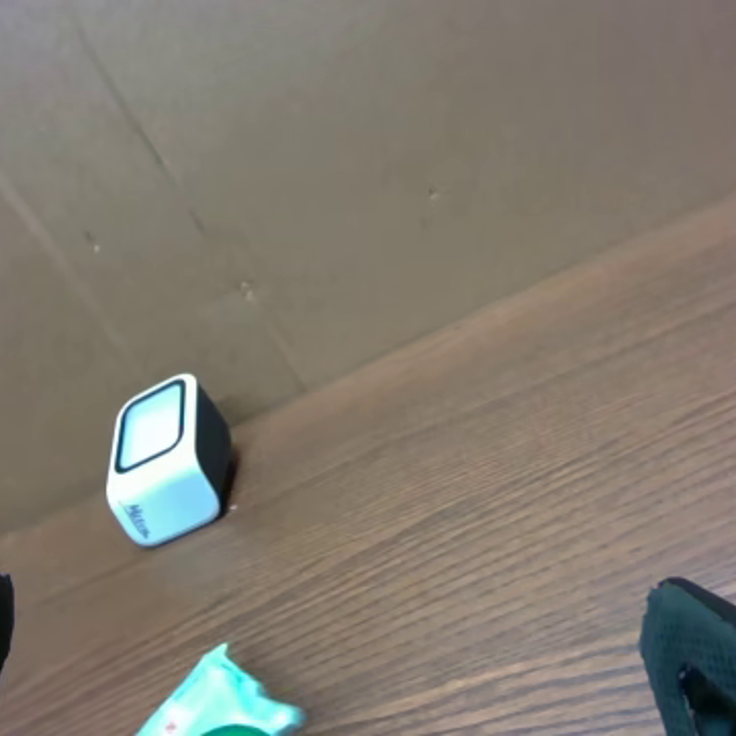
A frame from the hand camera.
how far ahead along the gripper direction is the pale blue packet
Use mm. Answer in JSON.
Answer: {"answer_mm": 148}
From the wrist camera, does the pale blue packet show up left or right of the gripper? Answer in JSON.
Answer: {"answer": "left"}
